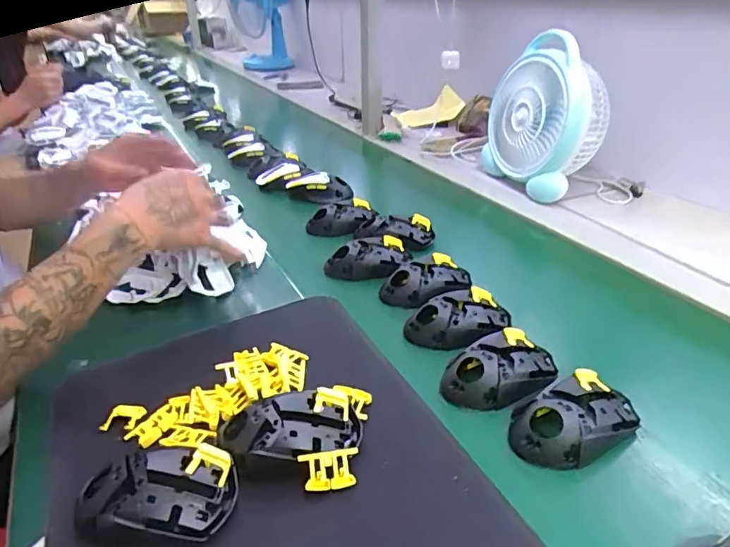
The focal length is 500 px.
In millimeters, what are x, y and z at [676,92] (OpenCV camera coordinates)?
(984, -572, 1591)

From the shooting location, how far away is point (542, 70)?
0.857m

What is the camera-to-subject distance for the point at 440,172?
3.545 feet

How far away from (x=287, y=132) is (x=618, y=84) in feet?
3.756

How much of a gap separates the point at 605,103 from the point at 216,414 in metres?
0.764

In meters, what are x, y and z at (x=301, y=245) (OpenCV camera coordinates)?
(-0.099, -0.044, 0.789)

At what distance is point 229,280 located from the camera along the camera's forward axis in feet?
2.115

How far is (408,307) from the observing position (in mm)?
603

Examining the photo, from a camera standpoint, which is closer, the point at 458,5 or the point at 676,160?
the point at 458,5

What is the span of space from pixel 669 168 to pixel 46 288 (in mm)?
1833

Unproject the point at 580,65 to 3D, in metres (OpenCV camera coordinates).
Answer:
(0.333, -0.321, 0.778)

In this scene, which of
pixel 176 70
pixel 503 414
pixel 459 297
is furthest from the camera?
pixel 176 70

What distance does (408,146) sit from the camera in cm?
122.3

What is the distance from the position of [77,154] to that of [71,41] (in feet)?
4.367

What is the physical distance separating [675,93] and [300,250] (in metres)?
1.453

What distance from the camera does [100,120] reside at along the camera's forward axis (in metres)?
1.222

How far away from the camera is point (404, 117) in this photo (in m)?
1.499

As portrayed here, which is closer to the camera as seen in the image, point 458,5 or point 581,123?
point 581,123

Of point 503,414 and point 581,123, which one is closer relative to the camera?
point 503,414

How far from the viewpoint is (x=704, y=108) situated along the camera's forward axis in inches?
64.19

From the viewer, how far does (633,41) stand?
58.17 inches

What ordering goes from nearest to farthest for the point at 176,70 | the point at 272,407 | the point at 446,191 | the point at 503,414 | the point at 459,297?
the point at 272,407
the point at 503,414
the point at 459,297
the point at 446,191
the point at 176,70

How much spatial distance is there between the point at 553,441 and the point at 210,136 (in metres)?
1.089
